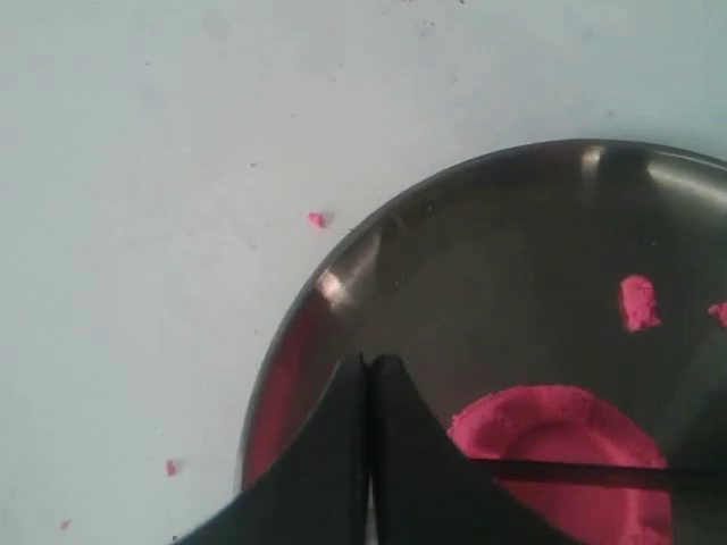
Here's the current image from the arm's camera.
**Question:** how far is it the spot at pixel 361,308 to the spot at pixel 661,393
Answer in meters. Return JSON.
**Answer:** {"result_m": 0.116}

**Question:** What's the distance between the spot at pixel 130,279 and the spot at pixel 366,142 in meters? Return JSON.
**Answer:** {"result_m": 0.121}

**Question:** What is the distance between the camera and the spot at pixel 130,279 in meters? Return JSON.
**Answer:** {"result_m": 0.242}

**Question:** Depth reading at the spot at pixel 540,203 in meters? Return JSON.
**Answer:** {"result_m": 0.238}

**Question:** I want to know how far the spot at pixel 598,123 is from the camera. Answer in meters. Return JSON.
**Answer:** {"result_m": 0.259}

